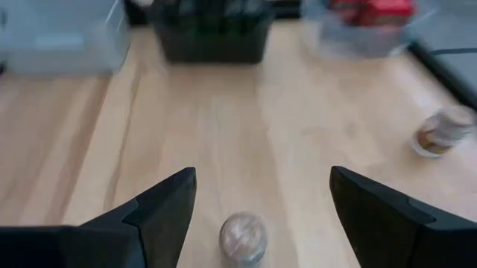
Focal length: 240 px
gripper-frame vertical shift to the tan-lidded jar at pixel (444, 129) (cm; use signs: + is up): -3
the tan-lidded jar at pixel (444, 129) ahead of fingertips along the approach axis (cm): 16
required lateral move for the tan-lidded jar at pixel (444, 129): right
